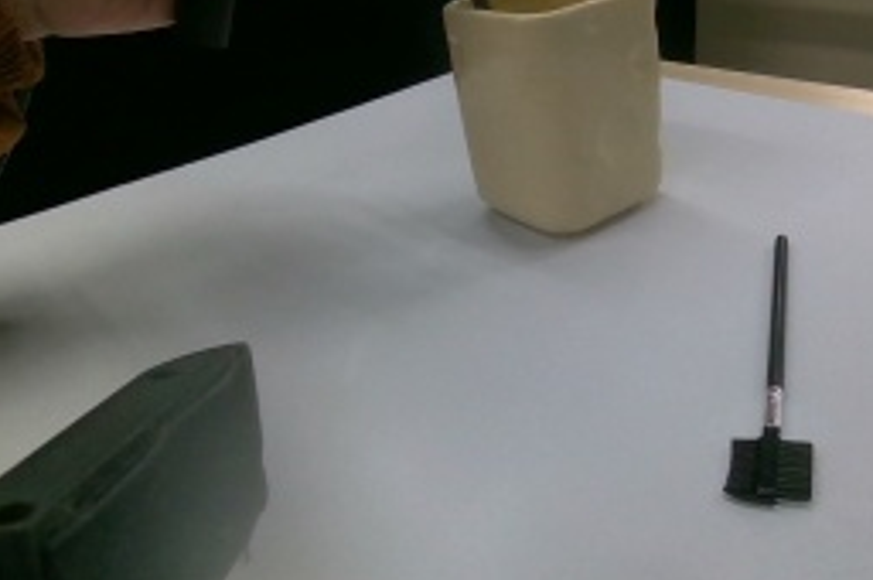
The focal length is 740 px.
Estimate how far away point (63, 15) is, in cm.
31.4
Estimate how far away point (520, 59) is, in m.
0.324
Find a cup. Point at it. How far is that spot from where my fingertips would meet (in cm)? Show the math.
Where the fingertips would meet: at (606, 361), depth: about 11.2 cm
Cup: at (557, 100), depth: about 33.2 cm
Ahead = object depth - fingertip depth = 33.2 - 11.2 = 22.0 cm
Right of the fingertips: about -0.4 cm
Down from the fingertips: about -10.4 cm
Total distance = sqrt(ahead^2 + right^2 + down^2) = sqrt(22.0^2 + (-0.4)^2 + (-10.4)^2) = 24.3 cm
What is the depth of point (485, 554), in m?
0.217
